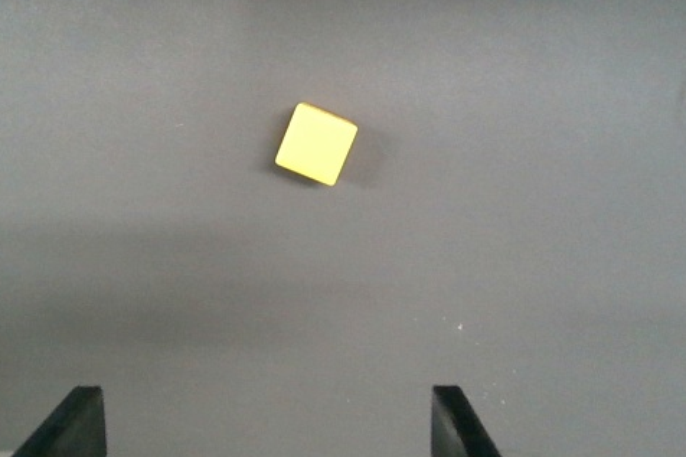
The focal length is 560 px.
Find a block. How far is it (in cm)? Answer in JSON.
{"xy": [314, 146], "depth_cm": 43.3}
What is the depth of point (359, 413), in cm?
53.2
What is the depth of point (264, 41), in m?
0.467
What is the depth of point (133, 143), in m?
0.487
